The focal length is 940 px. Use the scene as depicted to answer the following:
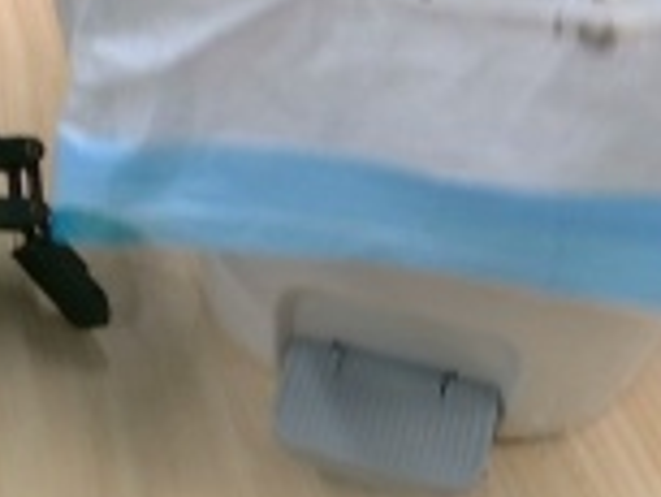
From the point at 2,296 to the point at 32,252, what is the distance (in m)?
0.037

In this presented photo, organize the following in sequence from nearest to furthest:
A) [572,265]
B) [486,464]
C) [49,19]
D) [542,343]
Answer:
[572,265] → [542,343] → [486,464] → [49,19]

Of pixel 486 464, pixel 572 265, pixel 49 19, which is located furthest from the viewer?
pixel 49 19

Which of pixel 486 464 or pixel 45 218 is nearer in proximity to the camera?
pixel 486 464

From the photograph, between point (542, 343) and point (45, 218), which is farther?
point (45, 218)

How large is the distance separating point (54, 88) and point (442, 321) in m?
0.244

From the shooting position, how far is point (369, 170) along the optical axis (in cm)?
17.2

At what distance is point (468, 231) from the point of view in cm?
16.7

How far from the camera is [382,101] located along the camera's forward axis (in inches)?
6.51

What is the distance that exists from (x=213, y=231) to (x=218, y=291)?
0.142 meters

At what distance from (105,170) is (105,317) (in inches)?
6.40

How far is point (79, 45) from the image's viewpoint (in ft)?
0.583

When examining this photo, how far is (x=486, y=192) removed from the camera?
162mm

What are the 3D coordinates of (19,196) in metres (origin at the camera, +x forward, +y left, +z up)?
(0.332, 0.113, 0.019)

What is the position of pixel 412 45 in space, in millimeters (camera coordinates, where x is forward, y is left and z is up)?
(159, -13, 34)

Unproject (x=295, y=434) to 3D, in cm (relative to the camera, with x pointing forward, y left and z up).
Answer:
(29.2, 1.1, -5.7)

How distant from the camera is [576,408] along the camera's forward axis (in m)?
0.309

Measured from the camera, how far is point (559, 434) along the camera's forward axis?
32.8 cm

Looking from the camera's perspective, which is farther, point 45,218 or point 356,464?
point 45,218

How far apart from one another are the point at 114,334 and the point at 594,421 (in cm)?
17.2

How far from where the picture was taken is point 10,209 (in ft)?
1.035

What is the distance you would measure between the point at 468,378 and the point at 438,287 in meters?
0.062

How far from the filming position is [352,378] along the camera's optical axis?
12.02 inches
